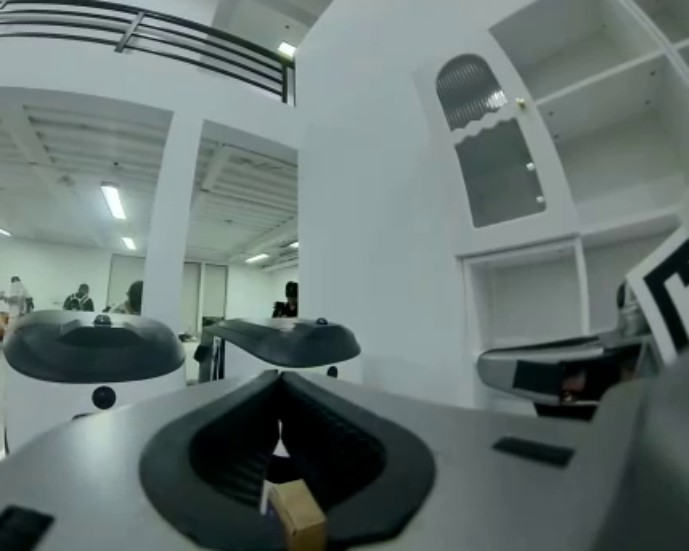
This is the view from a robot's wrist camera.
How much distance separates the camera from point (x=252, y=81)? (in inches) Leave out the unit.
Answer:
67.0
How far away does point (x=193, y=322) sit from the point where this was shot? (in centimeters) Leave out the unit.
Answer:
394.4
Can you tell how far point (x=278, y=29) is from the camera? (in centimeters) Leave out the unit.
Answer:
257.2
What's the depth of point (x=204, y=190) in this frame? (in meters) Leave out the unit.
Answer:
2.337
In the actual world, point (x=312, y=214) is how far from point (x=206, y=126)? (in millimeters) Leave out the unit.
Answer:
984
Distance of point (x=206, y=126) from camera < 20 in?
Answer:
no
